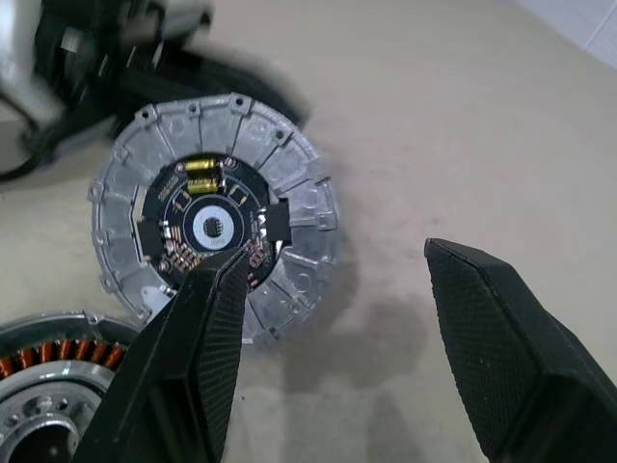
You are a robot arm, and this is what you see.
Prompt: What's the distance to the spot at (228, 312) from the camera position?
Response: The distance between the lens and the spot at (228, 312) is 0.080 metres.

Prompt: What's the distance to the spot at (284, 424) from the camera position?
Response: The distance between the lens and the spot at (284, 424) is 0.164 metres.

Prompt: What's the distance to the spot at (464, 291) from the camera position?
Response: The distance between the lens and the spot at (464, 291) is 0.080 metres.

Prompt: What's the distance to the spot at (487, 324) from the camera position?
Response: The distance between the lens and the spot at (487, 324) is 0.071 metres.

